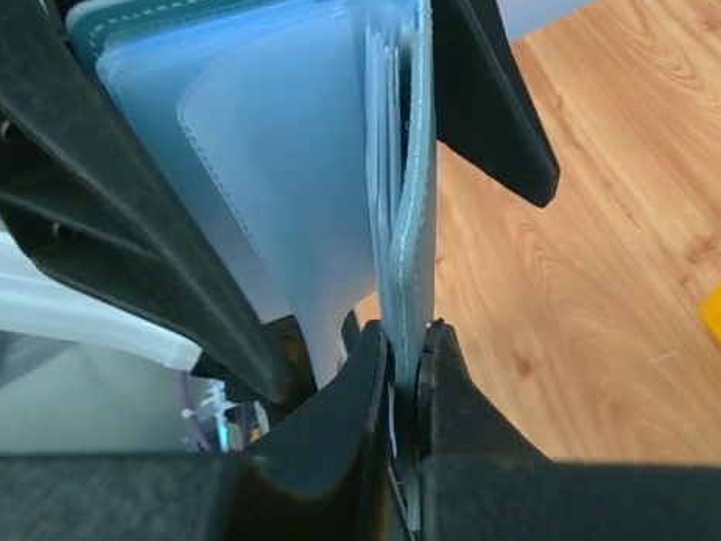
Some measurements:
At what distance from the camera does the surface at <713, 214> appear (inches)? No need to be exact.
20 in

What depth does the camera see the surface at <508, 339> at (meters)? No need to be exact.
0.53 m

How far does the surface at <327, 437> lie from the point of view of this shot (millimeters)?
86 mm

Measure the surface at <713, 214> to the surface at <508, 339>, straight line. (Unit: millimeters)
194 mm

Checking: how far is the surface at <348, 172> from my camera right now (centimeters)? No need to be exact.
15 cm

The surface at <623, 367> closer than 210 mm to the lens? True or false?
false

